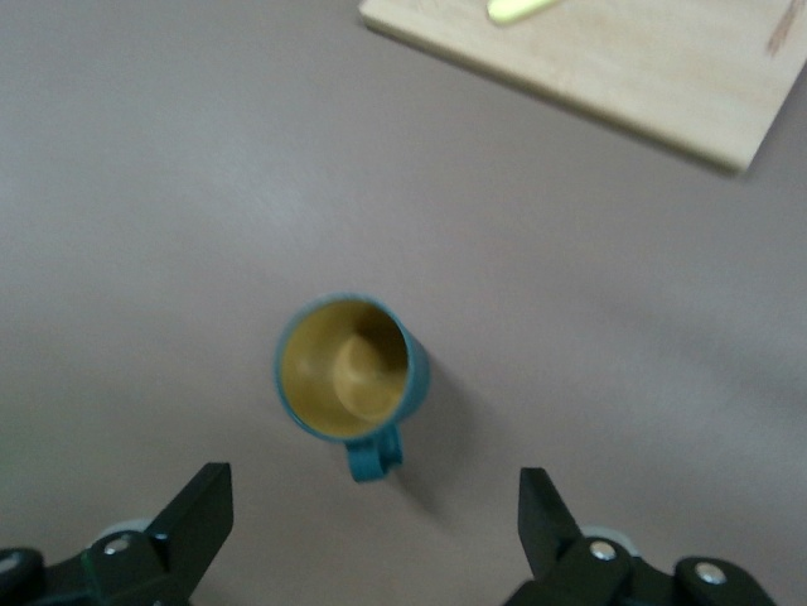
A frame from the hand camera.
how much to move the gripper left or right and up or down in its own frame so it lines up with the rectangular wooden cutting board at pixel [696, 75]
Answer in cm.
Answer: The gripper should go 22.3 centimeters right and 21.6 centimeters up.
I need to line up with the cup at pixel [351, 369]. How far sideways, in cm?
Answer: About 3.3 centimeters left.
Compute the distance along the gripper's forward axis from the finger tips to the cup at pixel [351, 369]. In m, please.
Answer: 0.211 meters from the fingertips.
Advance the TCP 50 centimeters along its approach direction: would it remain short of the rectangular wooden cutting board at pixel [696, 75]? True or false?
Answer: False.
